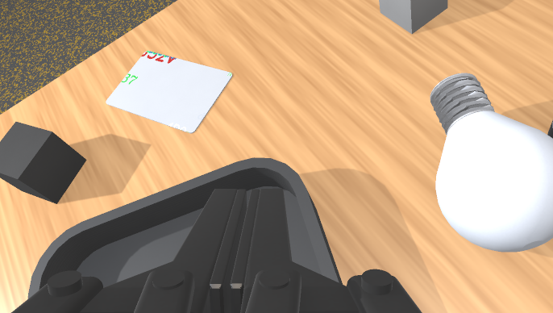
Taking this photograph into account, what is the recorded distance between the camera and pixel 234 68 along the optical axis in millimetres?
328

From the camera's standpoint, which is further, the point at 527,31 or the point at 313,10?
the point at 313,10

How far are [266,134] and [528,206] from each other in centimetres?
16.0

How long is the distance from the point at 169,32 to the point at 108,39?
1.172m

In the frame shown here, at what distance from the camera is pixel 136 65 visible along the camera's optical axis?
1.176 ft

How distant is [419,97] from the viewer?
0.894 feet

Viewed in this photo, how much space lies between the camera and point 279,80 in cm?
31.1

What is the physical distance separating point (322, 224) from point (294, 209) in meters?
0.018

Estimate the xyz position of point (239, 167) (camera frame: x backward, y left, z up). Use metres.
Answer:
(-0.252, 0.020, -0.006)

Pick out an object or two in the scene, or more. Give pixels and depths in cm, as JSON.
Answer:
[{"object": "bulb", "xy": [499, 173], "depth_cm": 17.7}, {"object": "card", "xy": [169, 90], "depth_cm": 33.4}]

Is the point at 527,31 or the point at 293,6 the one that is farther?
the point at 293,6

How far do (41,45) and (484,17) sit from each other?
1.533 meters

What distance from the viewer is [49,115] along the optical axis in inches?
14.05

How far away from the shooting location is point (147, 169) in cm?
30.2

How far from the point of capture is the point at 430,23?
300 mm

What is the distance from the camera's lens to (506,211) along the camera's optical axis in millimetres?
176

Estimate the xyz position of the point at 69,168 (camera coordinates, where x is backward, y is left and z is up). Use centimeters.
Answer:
(-31.1, 13.7, -0.8)
